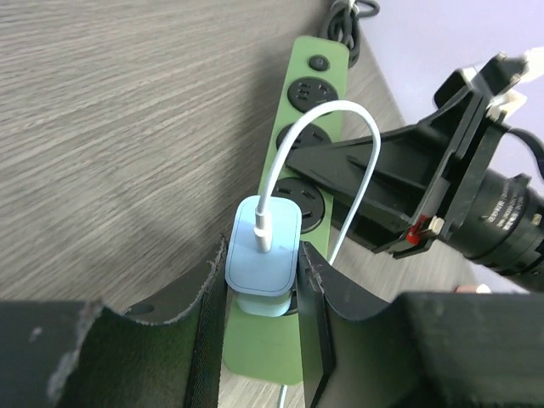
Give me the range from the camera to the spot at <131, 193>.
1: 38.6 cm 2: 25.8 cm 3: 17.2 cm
3
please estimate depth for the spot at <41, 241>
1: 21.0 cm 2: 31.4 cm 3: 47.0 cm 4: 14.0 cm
4
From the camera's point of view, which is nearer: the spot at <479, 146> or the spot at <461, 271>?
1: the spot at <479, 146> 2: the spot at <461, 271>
1
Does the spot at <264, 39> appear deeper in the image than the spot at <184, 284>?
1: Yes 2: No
1
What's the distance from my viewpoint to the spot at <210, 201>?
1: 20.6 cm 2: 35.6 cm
1
